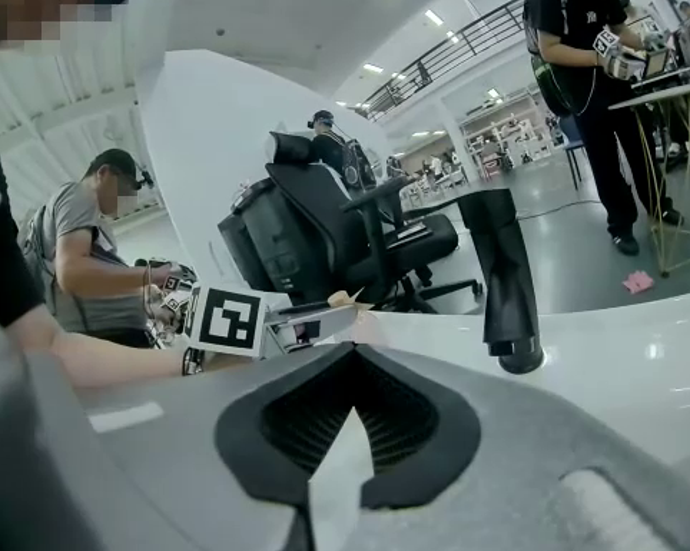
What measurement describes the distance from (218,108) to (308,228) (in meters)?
2.061

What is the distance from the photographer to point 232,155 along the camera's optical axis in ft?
6.338

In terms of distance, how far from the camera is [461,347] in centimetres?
24.4

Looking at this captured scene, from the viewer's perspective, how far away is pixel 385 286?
77.2cm

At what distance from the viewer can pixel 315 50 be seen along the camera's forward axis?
3.835 metres

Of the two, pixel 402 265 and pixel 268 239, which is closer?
pixel 402 265

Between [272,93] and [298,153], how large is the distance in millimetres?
2334

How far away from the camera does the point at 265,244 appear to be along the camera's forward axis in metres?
1.266

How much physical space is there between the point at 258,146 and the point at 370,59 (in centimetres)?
520.9

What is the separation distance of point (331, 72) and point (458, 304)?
706.8 cm

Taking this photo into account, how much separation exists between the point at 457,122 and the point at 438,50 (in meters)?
1.937

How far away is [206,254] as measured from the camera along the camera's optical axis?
1237 mm

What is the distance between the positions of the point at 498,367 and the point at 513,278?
0.121 m

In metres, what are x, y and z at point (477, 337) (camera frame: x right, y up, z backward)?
(0.160, -0.080, -0.240)

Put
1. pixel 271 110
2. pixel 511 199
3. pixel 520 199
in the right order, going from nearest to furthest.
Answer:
pixel 511 199
pixel 520 199
pixel 271 110

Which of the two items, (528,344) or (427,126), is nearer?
(528,344)

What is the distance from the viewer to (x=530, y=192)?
188.8 centimetres

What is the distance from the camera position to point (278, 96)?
2.277 m

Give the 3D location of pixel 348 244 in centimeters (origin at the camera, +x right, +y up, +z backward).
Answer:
(1.5, 14.0, -95.6)

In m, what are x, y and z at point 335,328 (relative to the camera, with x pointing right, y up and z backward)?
(-0.012, -0.068, -0.276)

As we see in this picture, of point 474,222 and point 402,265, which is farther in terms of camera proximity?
point 402,265

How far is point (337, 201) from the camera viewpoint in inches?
41.29

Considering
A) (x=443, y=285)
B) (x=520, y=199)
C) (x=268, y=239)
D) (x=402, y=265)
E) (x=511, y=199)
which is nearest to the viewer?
(x=511, y=199)
